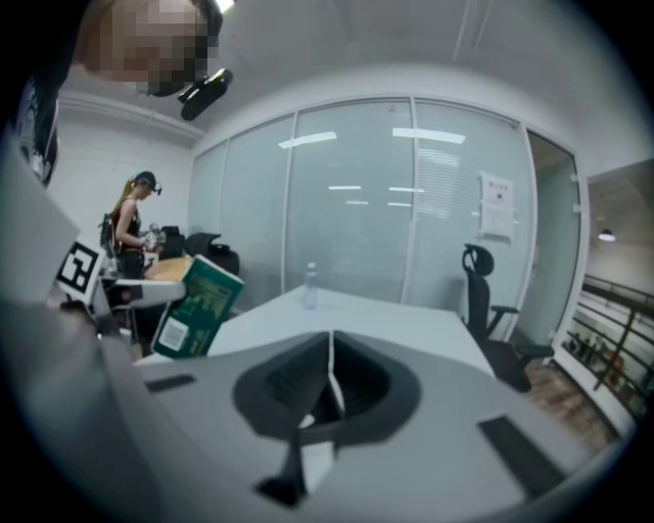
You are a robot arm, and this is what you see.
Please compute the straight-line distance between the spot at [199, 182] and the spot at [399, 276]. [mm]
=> Roughly 3101 mm in a straight line.
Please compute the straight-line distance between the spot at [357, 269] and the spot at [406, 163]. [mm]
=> Roughly 897 mm in a straight line.
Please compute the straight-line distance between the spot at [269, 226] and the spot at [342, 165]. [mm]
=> Roughly 892 mm in a straight line.
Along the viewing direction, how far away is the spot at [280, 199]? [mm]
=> About 1376 mm.
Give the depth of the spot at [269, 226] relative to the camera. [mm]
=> It's 1459 mm away.
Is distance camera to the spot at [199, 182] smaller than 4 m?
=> yes
